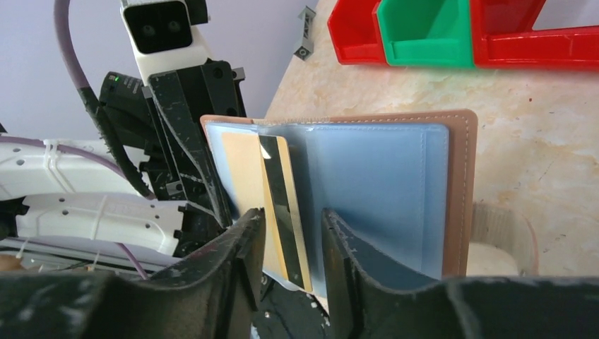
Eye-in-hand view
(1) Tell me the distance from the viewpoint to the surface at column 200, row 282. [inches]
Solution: around 2.5 inches
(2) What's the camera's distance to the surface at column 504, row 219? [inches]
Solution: around 9.8 inches
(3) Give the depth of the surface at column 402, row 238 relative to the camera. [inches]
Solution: around 4.8 inches
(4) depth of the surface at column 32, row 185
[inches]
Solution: around 13.4 inches
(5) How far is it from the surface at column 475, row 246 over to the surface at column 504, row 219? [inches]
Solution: around 1.3 inches
